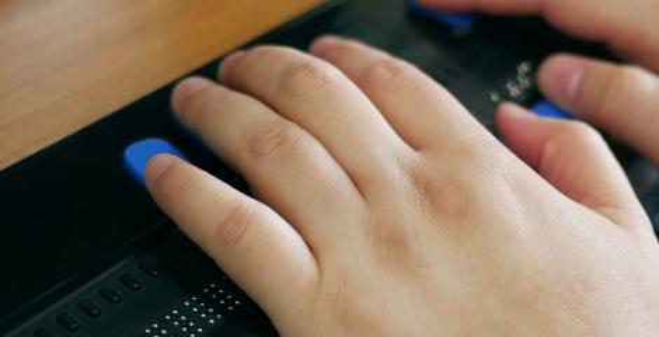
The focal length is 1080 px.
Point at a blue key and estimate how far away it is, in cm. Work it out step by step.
Location: (145, 155)
Edges: (124, 166), (170, 143)
Span in pixels = sqrt((170 - 124)^2 + (166 - 143)^2) = 51 px
Actual span: about 1.5 cm
Depth = focal length * actual span / span in pixels = 1080 * 1.5 / 51 = 31.8 cm
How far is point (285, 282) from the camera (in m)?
0.289
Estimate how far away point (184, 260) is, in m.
0.299
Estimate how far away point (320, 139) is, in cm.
31.7
